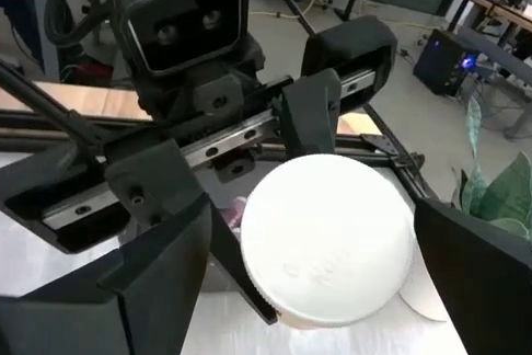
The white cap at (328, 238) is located 0.017 m from the end effector's fingertips.
